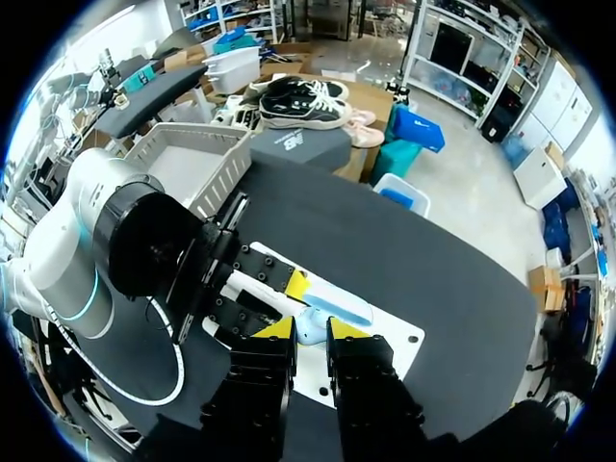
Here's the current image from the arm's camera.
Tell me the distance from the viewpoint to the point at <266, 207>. 337 mm
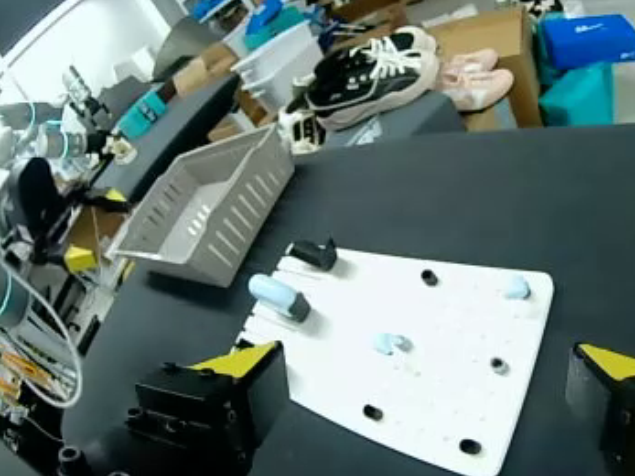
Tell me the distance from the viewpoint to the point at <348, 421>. 281 mm
